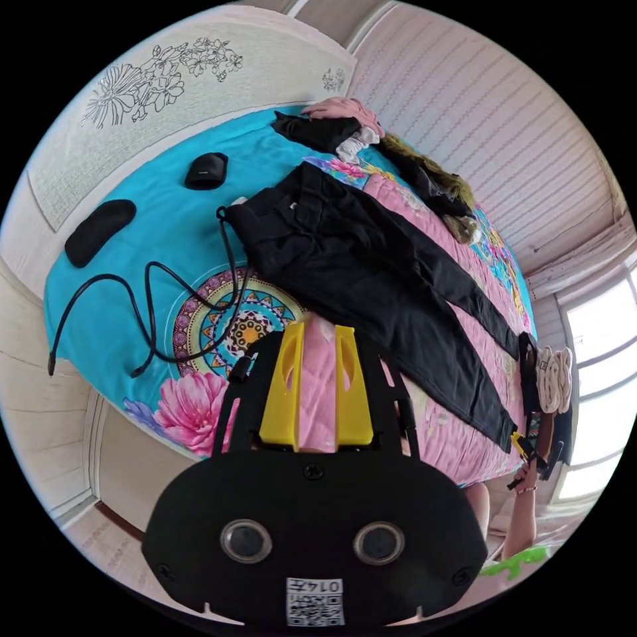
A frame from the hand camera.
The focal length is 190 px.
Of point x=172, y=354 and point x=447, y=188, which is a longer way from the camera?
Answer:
point x=447, y=188
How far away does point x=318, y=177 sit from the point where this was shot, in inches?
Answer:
12.6 inches
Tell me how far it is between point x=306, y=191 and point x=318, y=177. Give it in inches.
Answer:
2.6 inches
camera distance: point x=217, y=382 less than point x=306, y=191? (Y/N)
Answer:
Y
